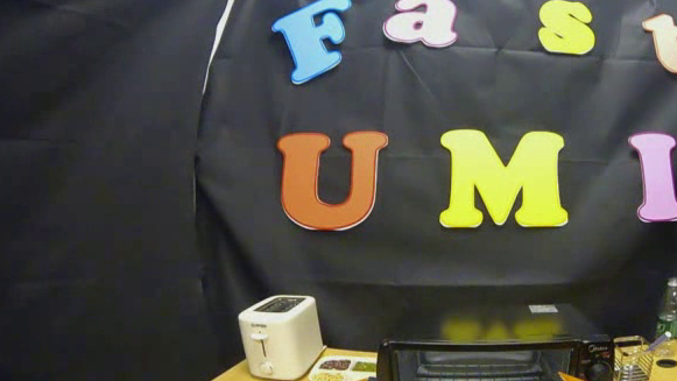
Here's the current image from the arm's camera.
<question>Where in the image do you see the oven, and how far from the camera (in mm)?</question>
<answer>484,374, 559 mm</answer>
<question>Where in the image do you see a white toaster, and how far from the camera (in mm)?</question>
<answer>280,336, 670 mm</answer>
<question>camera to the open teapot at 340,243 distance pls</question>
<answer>I can't see the open teapot here.</answer>
